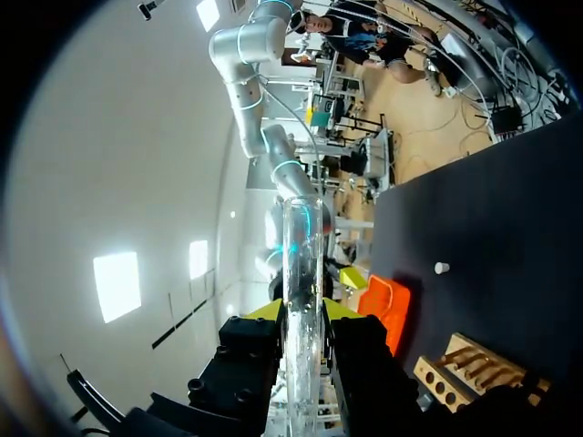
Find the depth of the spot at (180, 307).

225.9 centimetres

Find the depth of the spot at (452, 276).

27.9 centimetres

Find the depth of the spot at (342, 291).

353.6 centimetres

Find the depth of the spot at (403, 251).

48.1 centimetres

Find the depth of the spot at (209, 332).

319.8 centimetres

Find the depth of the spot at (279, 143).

61.9 centimetres

